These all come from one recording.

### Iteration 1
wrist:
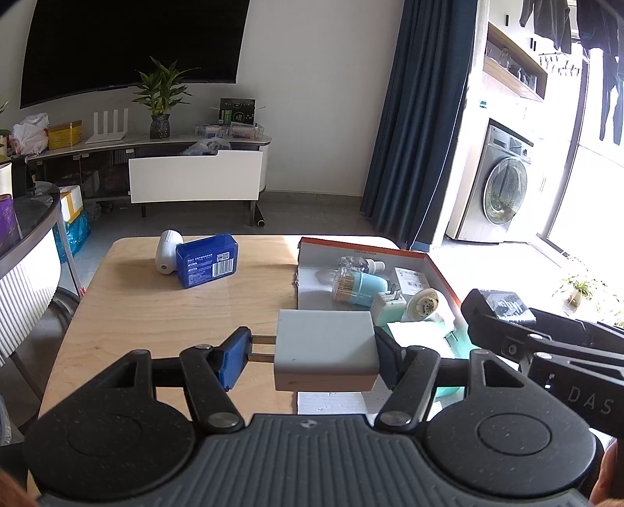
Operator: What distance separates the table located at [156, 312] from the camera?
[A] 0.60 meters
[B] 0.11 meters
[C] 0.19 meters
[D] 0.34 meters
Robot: [D] 0.34 meters
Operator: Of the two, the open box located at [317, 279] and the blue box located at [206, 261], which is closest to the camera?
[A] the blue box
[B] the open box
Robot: [A] the blue box
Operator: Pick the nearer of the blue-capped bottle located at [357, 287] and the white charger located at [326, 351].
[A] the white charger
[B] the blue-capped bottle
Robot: [A] the white charger

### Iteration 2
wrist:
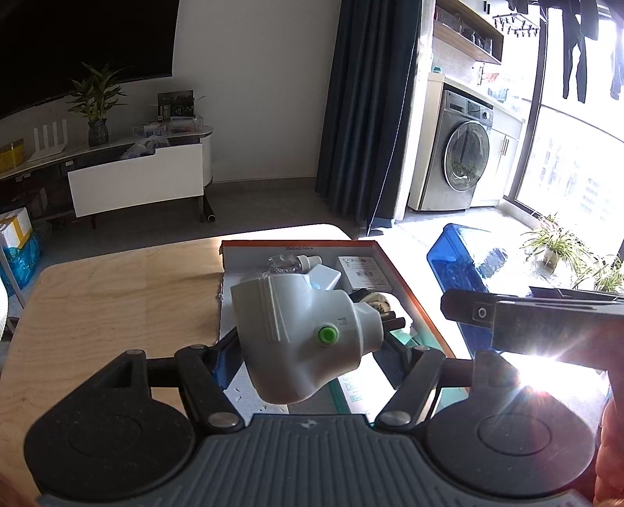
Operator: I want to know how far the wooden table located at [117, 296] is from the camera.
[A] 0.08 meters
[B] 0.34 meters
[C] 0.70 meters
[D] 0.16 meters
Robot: [B] 0.34 meters
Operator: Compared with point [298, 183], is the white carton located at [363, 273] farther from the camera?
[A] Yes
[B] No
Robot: [B] No
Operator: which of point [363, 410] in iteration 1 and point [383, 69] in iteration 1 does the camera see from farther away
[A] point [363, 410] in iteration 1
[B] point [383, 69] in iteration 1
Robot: [B] point [383, 69] in iteration 1
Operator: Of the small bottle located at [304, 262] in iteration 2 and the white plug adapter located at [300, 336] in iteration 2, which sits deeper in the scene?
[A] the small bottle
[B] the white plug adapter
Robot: [A] the small bottle
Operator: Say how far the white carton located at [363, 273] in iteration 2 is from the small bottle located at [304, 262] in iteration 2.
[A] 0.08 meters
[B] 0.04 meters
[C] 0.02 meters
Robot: [A] 0.08 meters
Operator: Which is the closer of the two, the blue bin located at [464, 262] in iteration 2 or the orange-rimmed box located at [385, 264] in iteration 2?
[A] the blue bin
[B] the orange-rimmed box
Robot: [A] the blue bin
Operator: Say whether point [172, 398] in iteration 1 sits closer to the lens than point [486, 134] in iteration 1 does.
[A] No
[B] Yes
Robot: [B] Yes
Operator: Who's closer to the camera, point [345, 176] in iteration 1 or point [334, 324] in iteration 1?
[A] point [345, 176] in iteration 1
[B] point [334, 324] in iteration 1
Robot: [B] point [334, 324] in iteration 1
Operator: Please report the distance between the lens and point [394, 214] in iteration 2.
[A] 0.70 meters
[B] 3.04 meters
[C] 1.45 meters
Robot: [C] 1.45 meters
